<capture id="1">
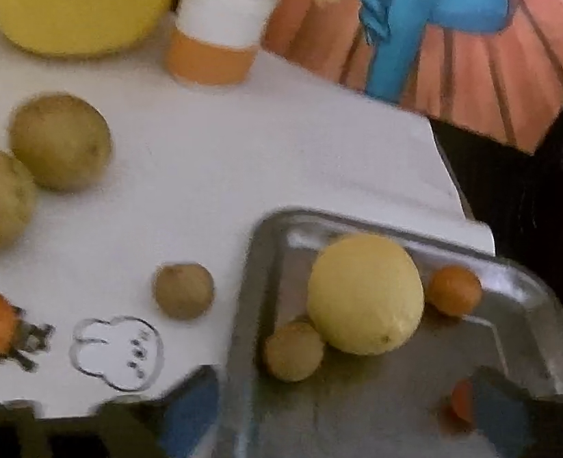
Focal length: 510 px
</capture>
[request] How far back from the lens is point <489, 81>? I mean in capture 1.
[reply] 77.4 centimetres.
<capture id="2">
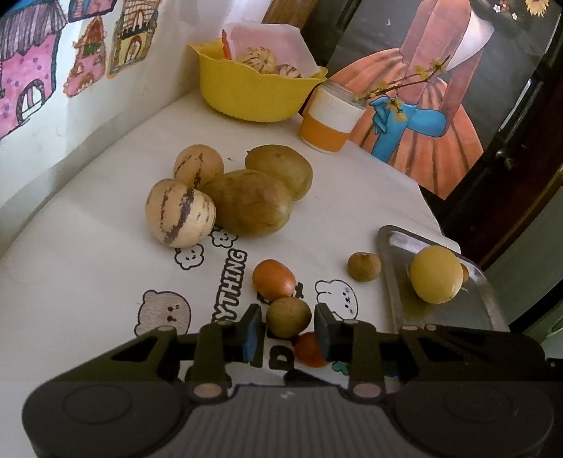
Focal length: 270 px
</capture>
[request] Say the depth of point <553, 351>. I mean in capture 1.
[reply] 27.1 centimetres.
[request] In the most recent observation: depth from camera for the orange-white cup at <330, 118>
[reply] 37.9 centimetres.
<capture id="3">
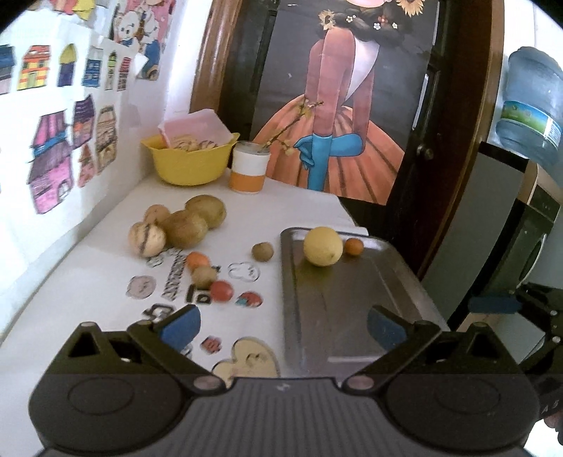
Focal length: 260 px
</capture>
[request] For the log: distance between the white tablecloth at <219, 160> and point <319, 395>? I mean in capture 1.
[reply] 18.8 centimetres.
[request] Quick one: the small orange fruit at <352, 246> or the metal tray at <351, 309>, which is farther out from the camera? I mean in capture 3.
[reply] The small orange fruit.
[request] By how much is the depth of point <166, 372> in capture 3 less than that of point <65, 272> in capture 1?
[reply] 16.9 centimetres.
